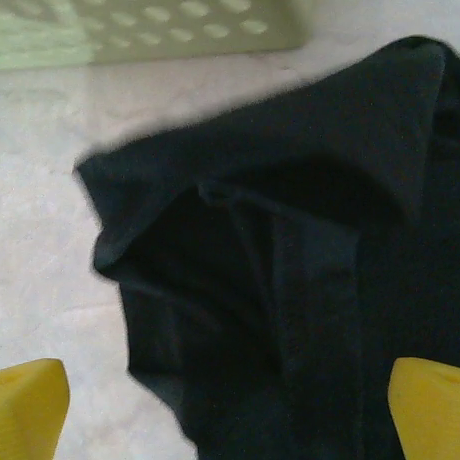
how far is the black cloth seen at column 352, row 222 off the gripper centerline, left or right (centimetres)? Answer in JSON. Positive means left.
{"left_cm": -3.8}
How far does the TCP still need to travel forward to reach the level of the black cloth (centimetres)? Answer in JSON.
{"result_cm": 4.1}
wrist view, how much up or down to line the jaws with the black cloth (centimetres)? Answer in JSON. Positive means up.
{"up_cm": 2.2}
